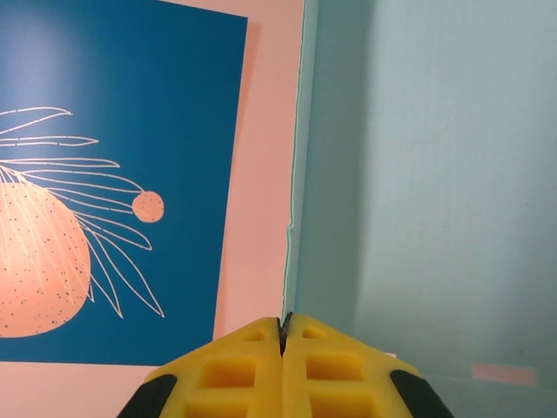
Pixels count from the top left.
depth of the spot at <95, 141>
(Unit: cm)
~38.1 centimeters

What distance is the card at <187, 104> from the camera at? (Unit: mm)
~391 millimeters

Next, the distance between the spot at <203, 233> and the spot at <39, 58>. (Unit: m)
~0.258 meters

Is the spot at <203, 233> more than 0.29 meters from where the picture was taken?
yes

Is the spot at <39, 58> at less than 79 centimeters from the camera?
yes

